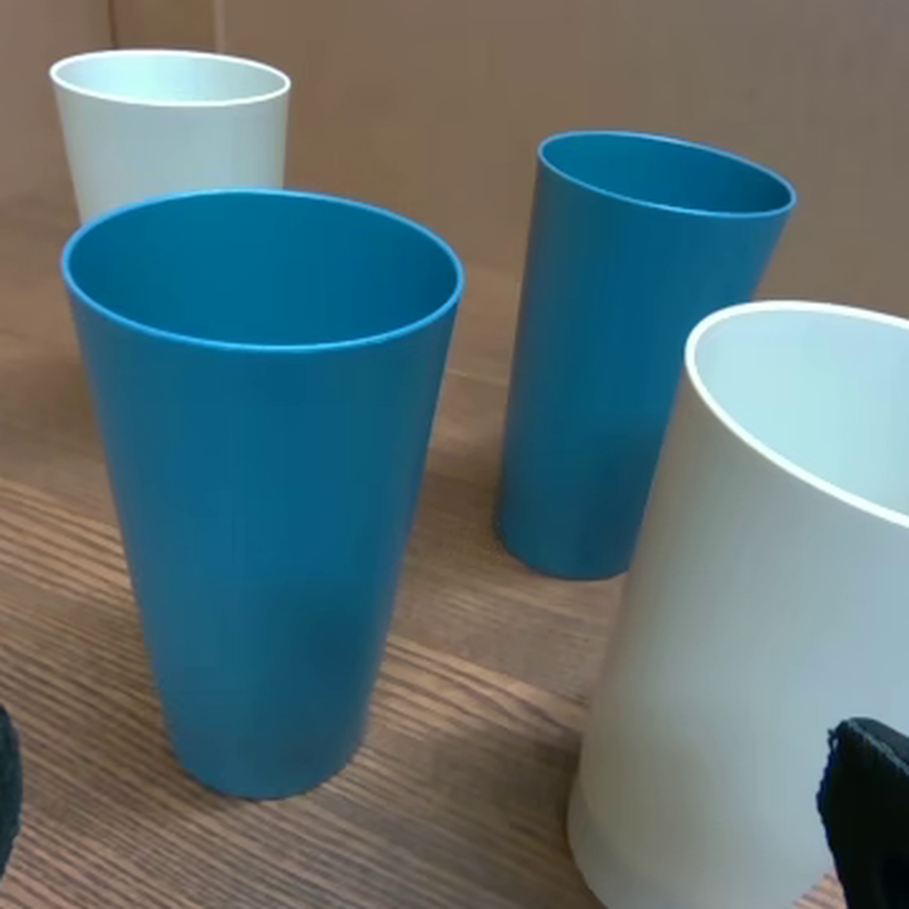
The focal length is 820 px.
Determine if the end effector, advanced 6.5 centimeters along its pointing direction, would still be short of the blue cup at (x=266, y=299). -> Yes
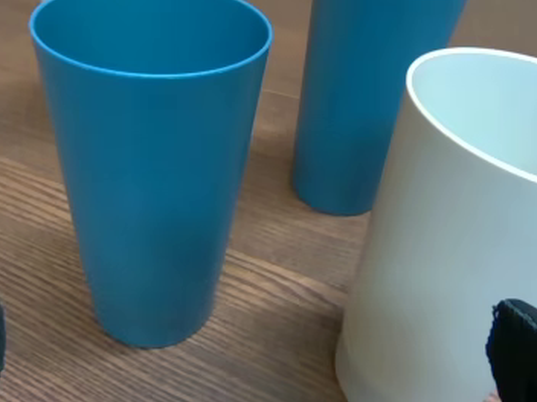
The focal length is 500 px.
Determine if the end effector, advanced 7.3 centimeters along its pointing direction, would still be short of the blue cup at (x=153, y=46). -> Yes
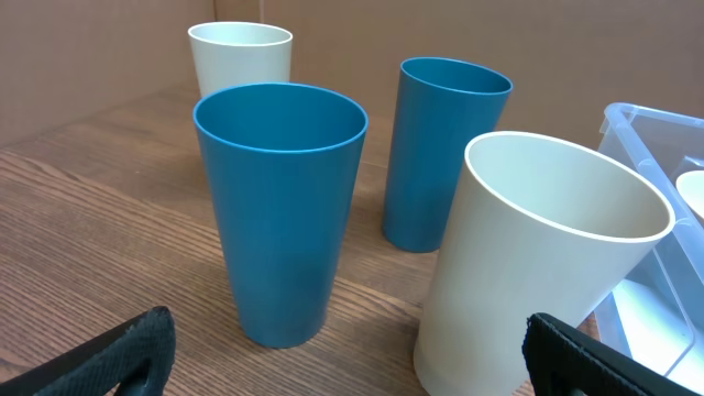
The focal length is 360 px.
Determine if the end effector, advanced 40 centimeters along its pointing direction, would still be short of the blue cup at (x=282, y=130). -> No
